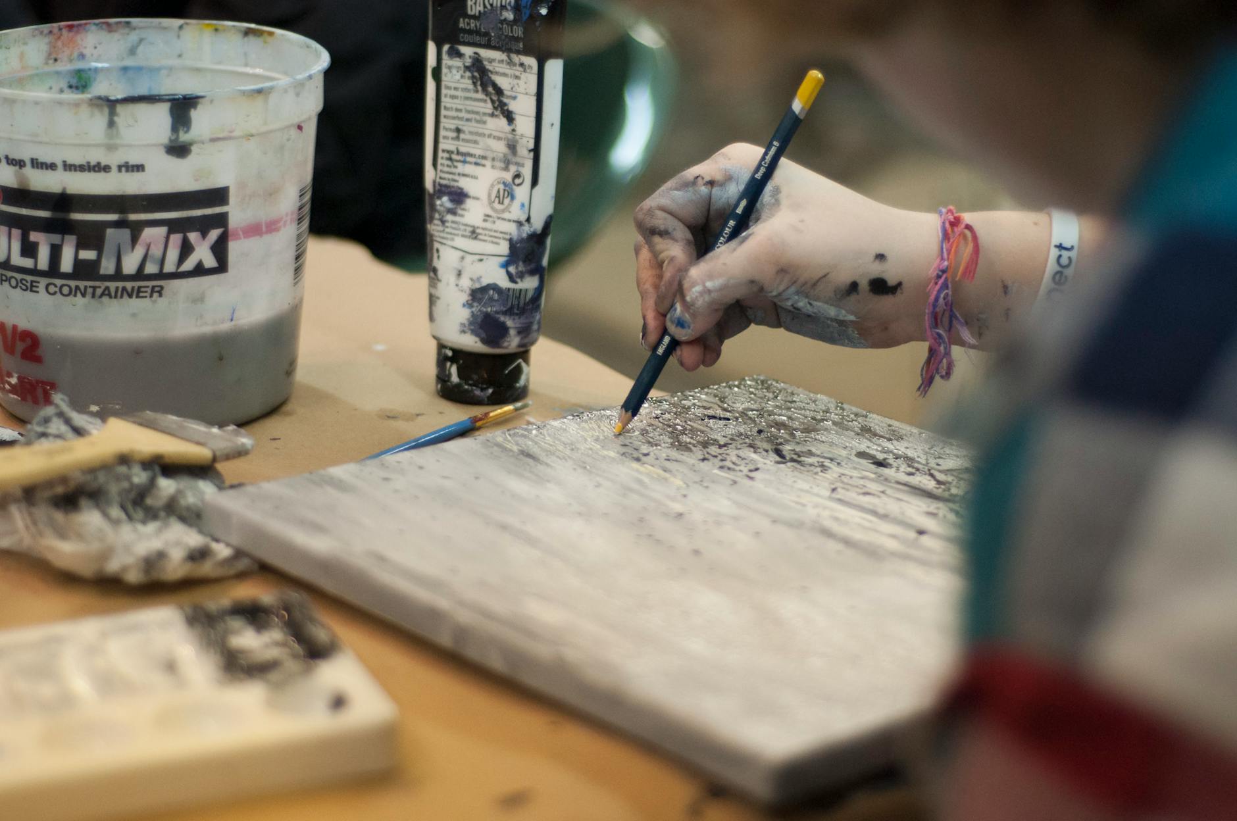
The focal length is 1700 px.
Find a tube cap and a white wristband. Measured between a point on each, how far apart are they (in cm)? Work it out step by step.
Tube cap: at (481, 376), depth ~ 79.5 cm
White wristband: at (1059, 258), depth ~ 74.3 cm
Gap across the image ~ 26.1 cm
Depth gap = 79.5 - 74.3 = 5.2 cm
Total distance = sqrt(gap across the image**2 + depth gap**2) = sqrt(26.1**2 + 5.2**2) = 26.6 cm
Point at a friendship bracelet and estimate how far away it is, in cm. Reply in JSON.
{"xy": [944, 297], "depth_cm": 74.5}
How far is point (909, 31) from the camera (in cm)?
45.2
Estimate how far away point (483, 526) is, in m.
0.627
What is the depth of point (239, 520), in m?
0.621
